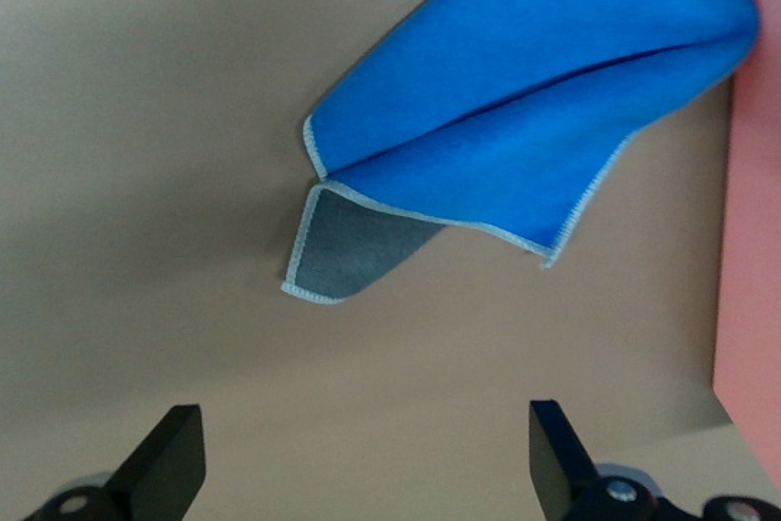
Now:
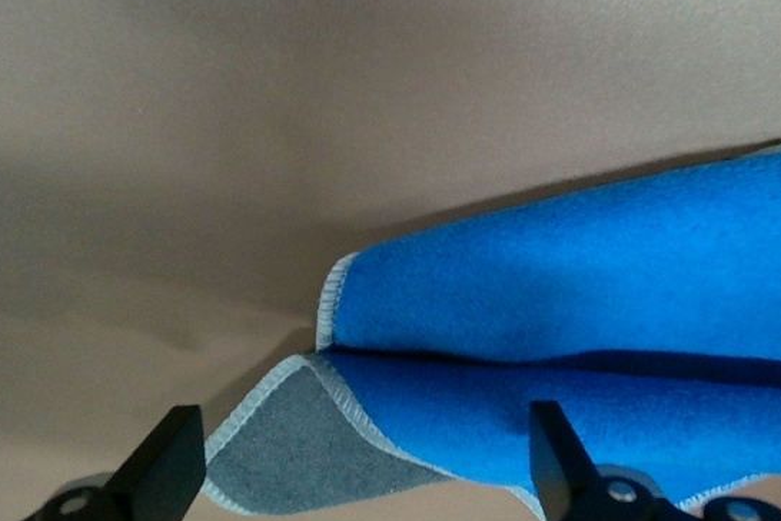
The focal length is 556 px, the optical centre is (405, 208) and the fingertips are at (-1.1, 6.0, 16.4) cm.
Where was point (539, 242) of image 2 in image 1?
[395, 56]
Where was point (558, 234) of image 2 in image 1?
[400, 45]
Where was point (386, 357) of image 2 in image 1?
[359, 164]
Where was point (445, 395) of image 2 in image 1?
[401, 168]
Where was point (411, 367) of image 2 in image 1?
[372, 162]
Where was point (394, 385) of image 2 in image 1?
[372, 176]
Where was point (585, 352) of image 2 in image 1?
[464, 113]
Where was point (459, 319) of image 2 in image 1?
[384, 123]
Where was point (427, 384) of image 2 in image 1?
[388, 167]
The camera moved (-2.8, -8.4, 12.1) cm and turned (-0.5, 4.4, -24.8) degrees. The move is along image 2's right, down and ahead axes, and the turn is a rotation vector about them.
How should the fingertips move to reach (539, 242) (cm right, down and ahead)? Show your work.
In image 1: (395, 56)
Lens distortion: small
Corrected for the turn = (395, 56) rotated by (0.5, -4.4, 24.8) degrees = (419, 52)
Parallax in y = 52 − 242 = -190 px
Pixels from centre = 52 − 208 = -156 px
Depth = (focal length × move down − pixels from centre × move ahead) / parallax = (556 × (-8.4) − (-156) × 12.1) / (-190) = (-4670.4 − (-1887.6)) / (-190) = -2782.8 / (-190) = 14.6 cm
Right of the camera = (x − centre x) × depth / focal length = (539 − 405) × 14.6 / 556 = 3.5 cm
Down from the camera = (y − centre y) × depth / focal length = (242 − 208) × 14.6 / 556 = 0.9 cm
From the fingertips = (right, down, depth) − fingertips = (3.5, 0.9, 14.6) − (-1.1, 6.0, 16.4) = (4.6, -5.1, -1.8) cm
Is that point where the fingertips would close? no
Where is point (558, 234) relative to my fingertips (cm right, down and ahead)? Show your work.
In image 1: (400, 45)
Lens distortion: small
Corrected for the turn = (400, 45) rotated by (0.5, -4.4, 24.8) degrees = (429, 44)
Parallax in y = 44 − 234 = -190 px
Pixels from centre = 44 − 208 = -164 px
Depth = (focal length × move down − pixels from centre × move ahead) / parallax = (556 × (-8.4) − (-164) × 12.1) / (-190) = (-4670.4 − (-1984.4)) / (-190) = -2686 / (-190) = 14.1 cm
Right of the camera = (x − centre x) × depth / focal length = (558 − 405) × 14.1 / 556 = 3.9 cm
Down from the camera = (y − centre y) × depth / focal length = (234 − 208) × 14.1 / 556 = 0.7 cm
From the fingertips = (right, down, depth) − fingertips = (3.9, 0.7, 14.1) − (-1.1, 6.0, 16.4) = (5.0, -5.3, -2.3) cm
Is that point where the fingertips would close? no
